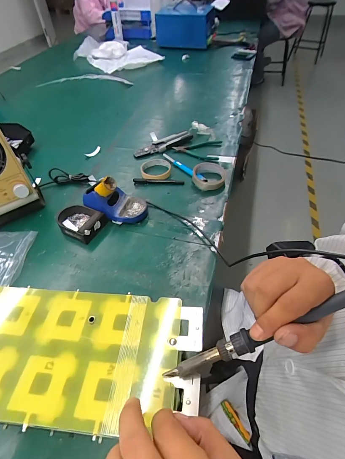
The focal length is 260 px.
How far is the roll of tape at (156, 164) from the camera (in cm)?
73.0
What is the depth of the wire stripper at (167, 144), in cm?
81.9
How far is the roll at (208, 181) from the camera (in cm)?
69.8
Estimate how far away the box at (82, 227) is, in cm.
59.5
